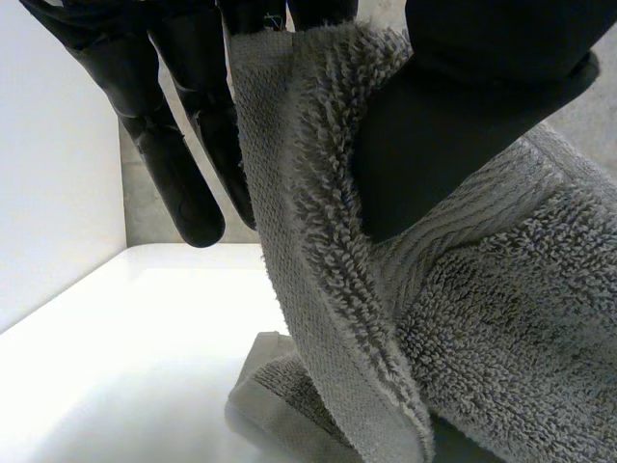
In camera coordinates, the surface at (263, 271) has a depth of 56 cm.
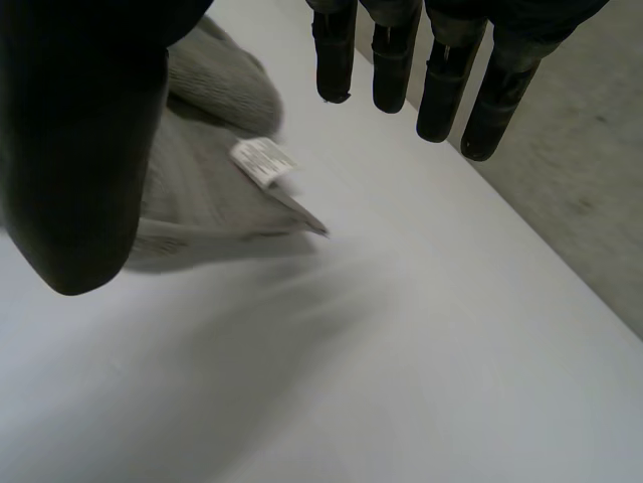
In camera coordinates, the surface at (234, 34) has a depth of 59 cm.
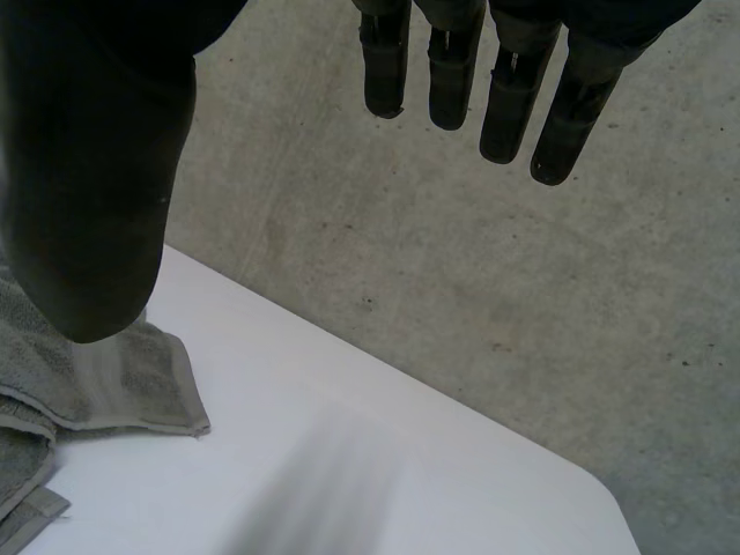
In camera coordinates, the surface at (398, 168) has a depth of 66 cm.
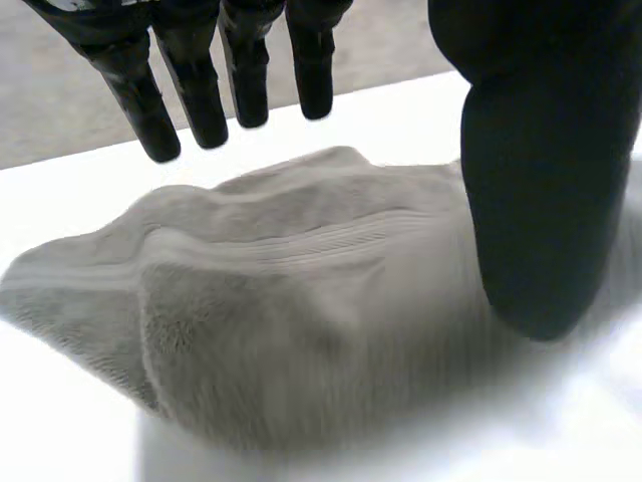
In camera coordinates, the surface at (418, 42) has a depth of 84 cm.
